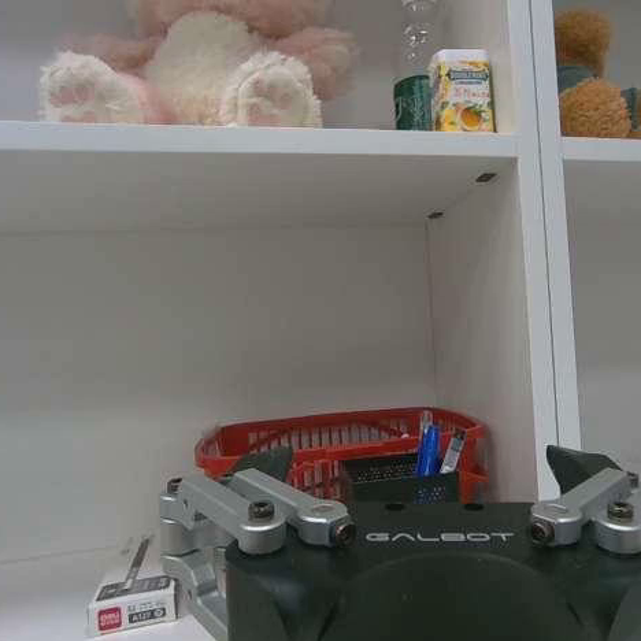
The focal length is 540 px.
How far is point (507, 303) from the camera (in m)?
0.431
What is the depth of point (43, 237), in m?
0.534
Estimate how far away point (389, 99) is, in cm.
62.2
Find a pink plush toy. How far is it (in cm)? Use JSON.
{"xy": [214, 62], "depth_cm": 44.5}
